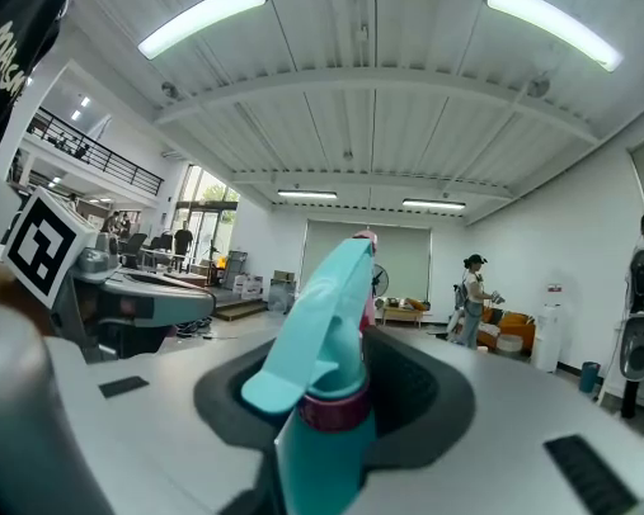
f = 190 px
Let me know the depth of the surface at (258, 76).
1.32 m
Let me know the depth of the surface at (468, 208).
3.54 m
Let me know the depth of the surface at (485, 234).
3.28 m
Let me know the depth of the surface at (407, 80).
1.02 m
